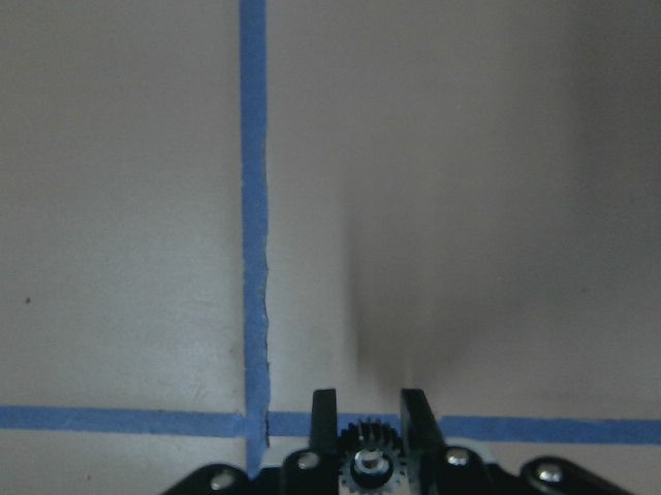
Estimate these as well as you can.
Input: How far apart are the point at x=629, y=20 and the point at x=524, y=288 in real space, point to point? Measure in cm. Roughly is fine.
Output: roughly 10cm
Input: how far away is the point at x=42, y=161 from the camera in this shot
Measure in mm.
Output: roughly 187mm
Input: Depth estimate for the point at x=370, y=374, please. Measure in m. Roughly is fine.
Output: roughly 0.19m
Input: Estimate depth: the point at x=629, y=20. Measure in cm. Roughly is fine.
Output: roughly 17cm
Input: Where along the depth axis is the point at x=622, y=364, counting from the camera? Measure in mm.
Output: roughly 180mm
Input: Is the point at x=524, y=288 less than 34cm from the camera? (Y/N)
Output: Y
